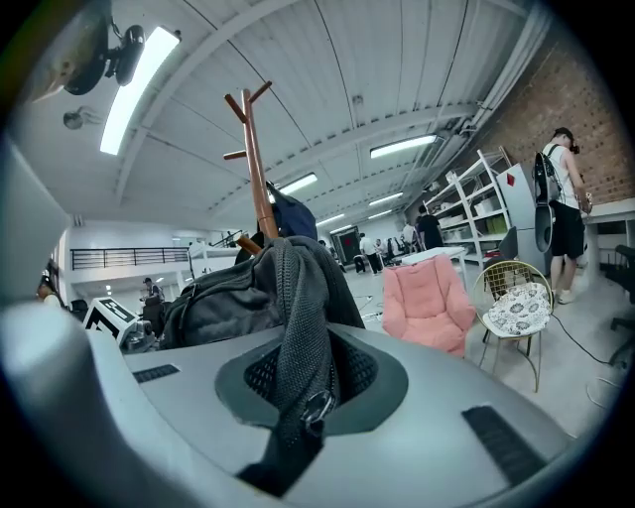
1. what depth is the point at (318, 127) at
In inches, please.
70.4 in
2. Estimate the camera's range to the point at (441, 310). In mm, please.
996 mm
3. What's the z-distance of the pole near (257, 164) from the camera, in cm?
30.0 cm
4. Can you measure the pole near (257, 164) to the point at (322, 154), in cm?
234.0 cm
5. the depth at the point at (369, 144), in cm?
237.7 cm
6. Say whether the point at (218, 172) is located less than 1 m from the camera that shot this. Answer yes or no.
no
